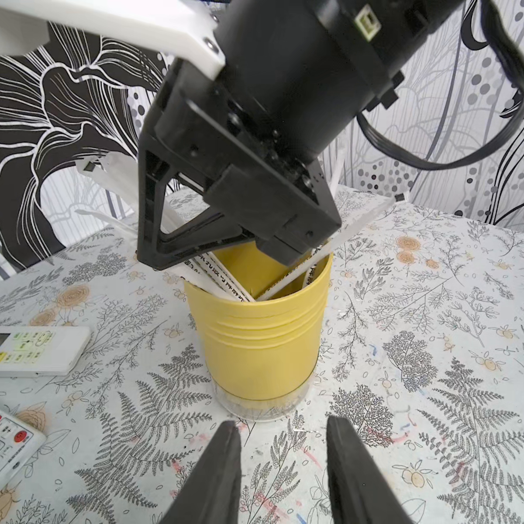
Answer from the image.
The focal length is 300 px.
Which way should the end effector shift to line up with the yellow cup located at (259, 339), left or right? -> The side of the gripper that the yellow cup located at (259, 339) is on is the left.
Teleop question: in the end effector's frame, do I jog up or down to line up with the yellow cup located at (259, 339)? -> In the end effector's frame, pointing straight at the yellow cup located at (259, 339) requires the gripper to move down.
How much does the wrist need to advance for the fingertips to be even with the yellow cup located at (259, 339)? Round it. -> Only counting the approach direction, the yellow cup located at (259, 339) is forward of the fingertip plane by 0.09 metres.
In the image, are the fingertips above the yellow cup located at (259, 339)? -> No.
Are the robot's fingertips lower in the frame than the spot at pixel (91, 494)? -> No.
